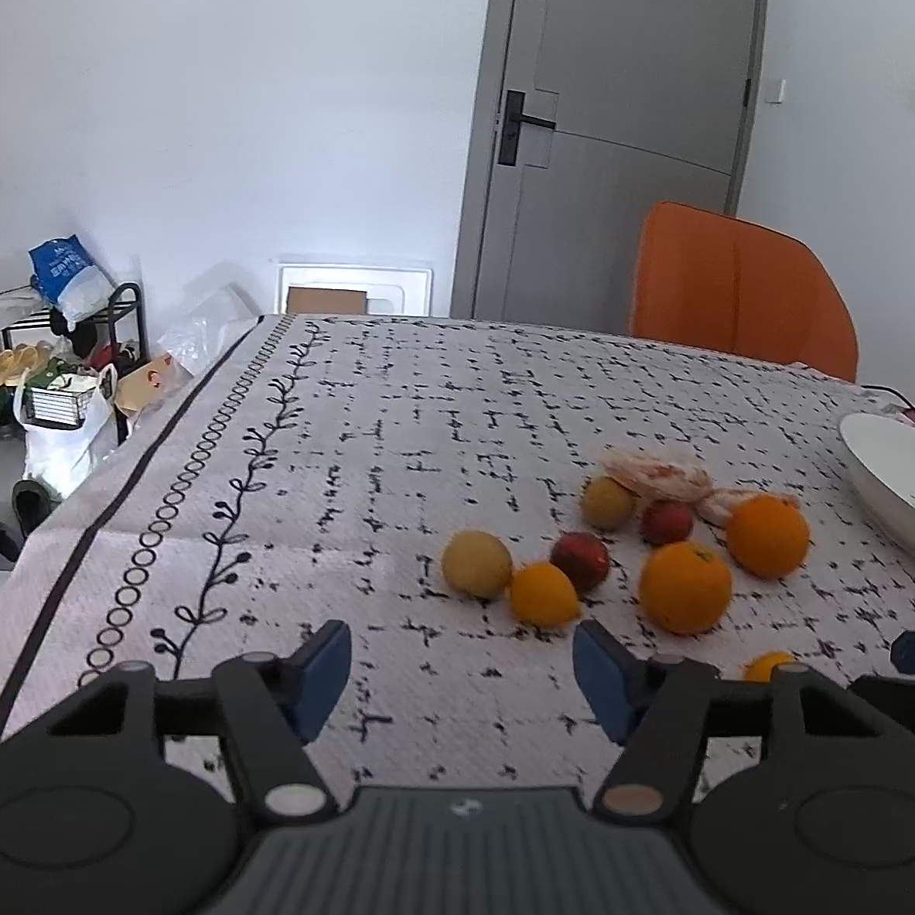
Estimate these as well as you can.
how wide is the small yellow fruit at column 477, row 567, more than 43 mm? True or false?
False.
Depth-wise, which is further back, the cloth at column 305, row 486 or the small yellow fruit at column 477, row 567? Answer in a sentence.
Seen from the camera, of the cloth at column 305, row 486 and the small yellow fruit at column 477, row 567 the further one is the cloth.
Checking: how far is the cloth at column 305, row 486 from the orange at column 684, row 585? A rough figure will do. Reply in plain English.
Straight-line distance, the cloth at column 305, row 486 to the orange at column 684, row 585: 168 mm.
